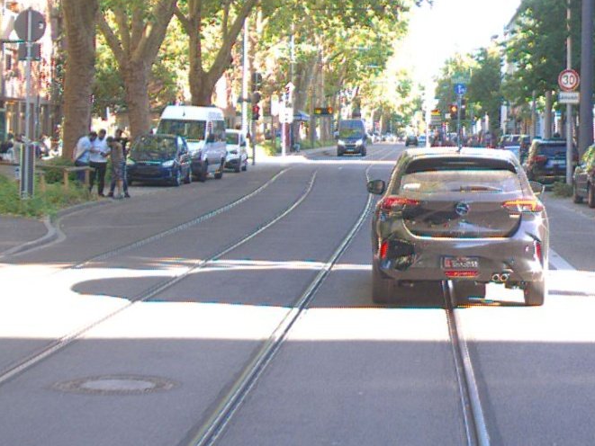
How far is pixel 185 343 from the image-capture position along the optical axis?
37.2 feet

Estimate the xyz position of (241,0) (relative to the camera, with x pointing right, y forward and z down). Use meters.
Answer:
(-2.96, 77.55, -11.27)

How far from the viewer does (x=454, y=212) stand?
13.1 meters

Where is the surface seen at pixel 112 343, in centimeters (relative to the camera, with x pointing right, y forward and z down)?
(-139, 1137, 86)

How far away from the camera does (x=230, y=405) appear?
8800 mm

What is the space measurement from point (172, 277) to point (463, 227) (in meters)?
4.96

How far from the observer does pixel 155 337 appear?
11.7 metres

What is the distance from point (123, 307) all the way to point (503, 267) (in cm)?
353

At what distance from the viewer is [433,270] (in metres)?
13.1

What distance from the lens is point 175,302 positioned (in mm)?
14266

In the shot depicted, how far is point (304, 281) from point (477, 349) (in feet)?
18.2

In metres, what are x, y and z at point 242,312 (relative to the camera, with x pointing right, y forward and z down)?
(-0.48, 13.28, 0.76)

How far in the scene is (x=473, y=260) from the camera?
13033 millimetres

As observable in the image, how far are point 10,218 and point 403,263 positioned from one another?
597 inches

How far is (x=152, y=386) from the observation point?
9328 millimetres

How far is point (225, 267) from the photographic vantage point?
17.9 meters

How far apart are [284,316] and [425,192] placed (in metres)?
1.65
